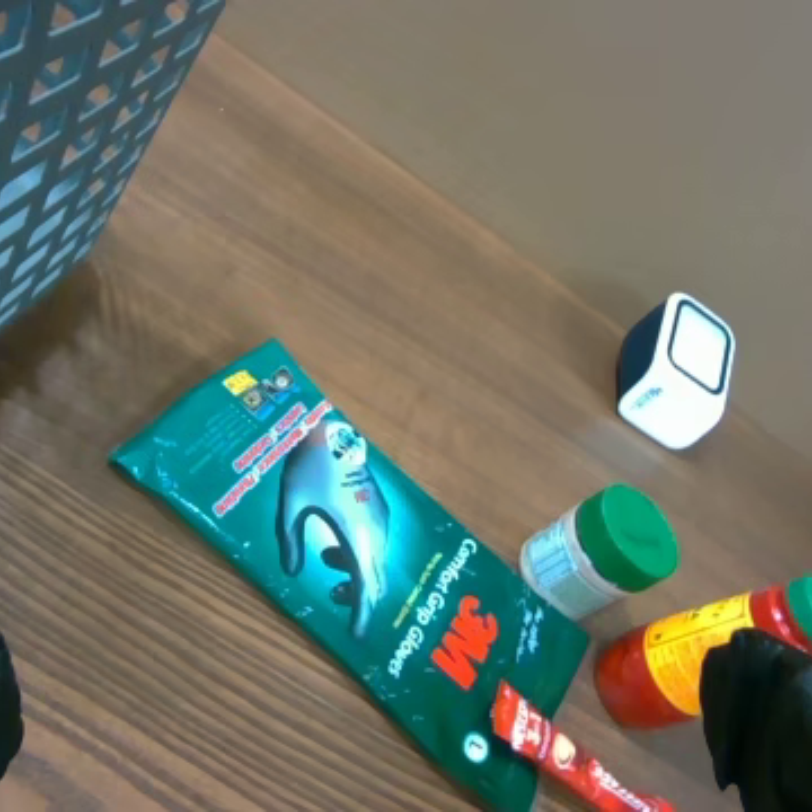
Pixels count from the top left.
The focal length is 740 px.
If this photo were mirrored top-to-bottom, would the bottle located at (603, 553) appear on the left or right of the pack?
Right.
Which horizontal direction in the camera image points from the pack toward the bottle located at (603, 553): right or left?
Right.
